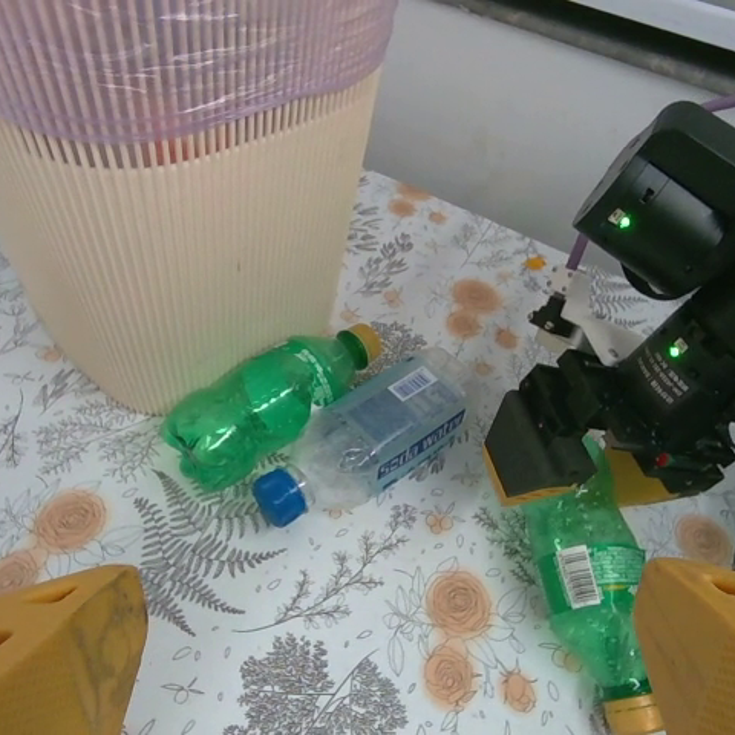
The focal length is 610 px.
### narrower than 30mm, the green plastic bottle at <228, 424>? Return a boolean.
False

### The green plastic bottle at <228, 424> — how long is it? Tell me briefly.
The actual length of the green plastic bottle at <228, 424> is close to 159mm.

